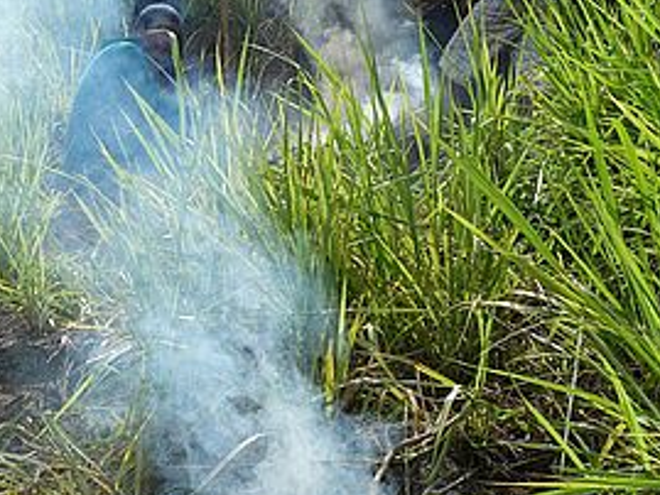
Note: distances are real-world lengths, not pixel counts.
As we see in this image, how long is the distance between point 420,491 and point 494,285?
458 millimetres

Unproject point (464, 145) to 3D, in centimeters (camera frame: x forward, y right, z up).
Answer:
(265, 28, 22)

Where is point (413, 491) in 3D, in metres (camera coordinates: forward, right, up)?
(2.17, 0.14, -0.42)

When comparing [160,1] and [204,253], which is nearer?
[204,253]

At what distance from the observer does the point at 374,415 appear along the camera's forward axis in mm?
2314

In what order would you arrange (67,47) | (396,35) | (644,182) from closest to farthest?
(644,182)
(67,47)
(396,35)

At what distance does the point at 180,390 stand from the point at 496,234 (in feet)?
2.37

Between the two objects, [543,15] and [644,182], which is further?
[543,15]

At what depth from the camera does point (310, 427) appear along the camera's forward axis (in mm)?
2269

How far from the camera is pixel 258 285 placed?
2500 mm

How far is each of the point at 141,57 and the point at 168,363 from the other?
221 cm

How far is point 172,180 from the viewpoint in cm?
282

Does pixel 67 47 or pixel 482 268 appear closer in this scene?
pixel 482 268

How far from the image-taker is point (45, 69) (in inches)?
198

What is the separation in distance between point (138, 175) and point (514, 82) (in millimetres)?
1048

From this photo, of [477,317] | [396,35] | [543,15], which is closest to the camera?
[477,317]

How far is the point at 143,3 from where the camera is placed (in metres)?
6.46

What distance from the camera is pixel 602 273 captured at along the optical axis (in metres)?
2.34

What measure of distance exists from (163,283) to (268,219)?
268mm

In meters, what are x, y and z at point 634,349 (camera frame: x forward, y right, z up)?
(1.81, 0.43, -0.14)

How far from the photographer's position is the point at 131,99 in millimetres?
4258

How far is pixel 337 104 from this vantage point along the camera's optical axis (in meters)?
2.79

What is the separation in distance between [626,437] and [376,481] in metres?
0.43
